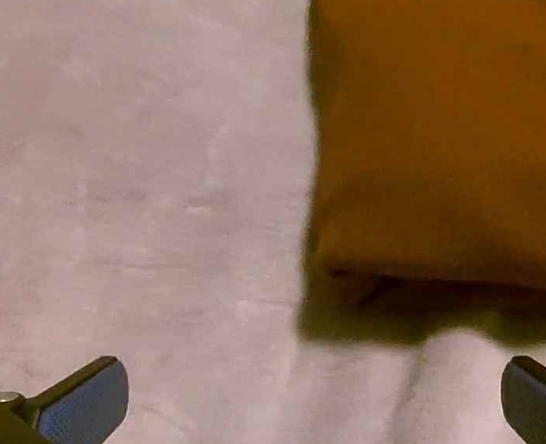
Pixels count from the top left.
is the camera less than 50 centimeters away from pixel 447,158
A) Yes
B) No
A
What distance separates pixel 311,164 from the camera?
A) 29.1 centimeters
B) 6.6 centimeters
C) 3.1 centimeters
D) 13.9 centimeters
A
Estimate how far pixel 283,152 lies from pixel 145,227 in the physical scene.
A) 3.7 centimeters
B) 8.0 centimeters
B
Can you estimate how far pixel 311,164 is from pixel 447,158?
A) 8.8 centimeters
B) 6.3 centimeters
A
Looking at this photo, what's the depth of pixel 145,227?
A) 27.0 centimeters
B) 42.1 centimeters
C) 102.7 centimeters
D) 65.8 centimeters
A
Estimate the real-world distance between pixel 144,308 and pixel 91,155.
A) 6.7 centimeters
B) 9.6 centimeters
B
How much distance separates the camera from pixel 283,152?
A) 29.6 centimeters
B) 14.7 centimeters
A
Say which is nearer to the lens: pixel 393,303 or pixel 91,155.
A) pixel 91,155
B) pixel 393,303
B
